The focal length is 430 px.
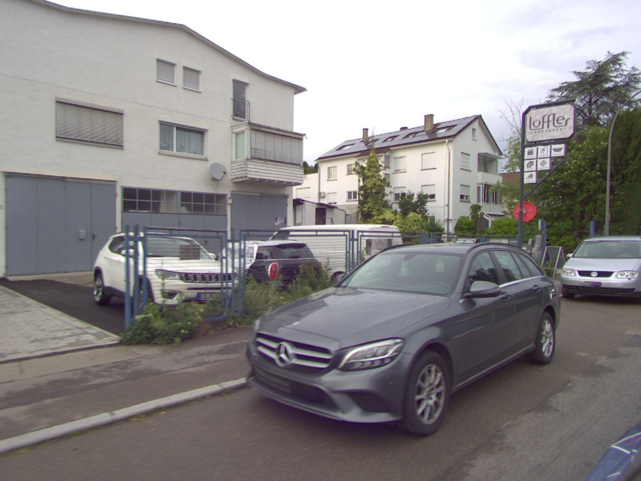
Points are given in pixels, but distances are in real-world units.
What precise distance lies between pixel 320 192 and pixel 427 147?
43.2ft

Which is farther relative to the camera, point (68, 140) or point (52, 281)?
point (68, 140)

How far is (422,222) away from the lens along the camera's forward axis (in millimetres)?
34526

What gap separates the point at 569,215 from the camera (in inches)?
1101

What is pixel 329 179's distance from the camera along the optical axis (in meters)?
47.3

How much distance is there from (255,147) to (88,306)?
12.6 metres

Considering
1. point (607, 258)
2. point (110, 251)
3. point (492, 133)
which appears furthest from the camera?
point (492, 133)

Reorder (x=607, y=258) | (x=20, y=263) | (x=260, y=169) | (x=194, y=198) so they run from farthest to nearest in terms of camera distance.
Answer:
(x=194, y=198)
(x=260, y=169)
(x=20, y=263)
(x=607, y=258)

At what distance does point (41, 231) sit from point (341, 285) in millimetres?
13994

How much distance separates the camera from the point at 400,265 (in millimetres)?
5567

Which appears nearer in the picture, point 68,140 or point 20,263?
point 20,263

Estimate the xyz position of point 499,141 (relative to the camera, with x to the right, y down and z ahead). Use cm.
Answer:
(1766, -942, 4388)

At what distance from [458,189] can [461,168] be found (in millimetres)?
1921

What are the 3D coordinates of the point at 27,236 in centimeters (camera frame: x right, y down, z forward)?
(-1032, -14, 1414)

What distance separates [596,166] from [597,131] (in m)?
2.10

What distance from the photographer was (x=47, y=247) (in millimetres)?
14627

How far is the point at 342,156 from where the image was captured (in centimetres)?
4601

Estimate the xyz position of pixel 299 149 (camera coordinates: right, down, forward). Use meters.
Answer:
(-1.12, -4.55, 22.02)

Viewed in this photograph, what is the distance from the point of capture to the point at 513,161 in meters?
35.5

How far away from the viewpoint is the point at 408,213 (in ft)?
113

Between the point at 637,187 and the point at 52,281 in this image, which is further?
the point at 637,187

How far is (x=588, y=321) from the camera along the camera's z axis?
826 cm

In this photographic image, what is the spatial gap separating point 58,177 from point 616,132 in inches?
1130
